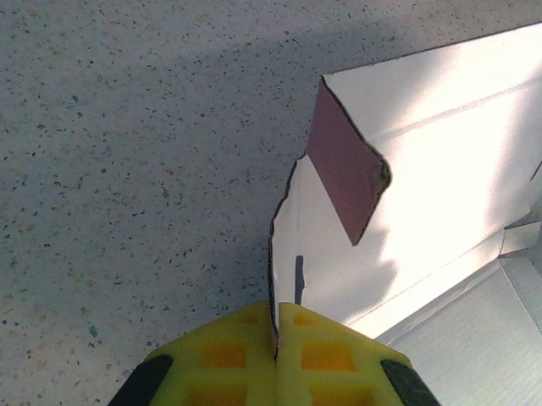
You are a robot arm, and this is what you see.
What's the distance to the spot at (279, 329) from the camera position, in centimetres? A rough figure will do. 7
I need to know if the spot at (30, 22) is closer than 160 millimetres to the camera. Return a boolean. false
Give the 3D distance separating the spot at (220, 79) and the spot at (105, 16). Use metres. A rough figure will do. 0.09
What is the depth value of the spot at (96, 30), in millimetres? 226
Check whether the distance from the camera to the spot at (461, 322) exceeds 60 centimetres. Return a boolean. false
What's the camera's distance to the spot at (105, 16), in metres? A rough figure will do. 0.23
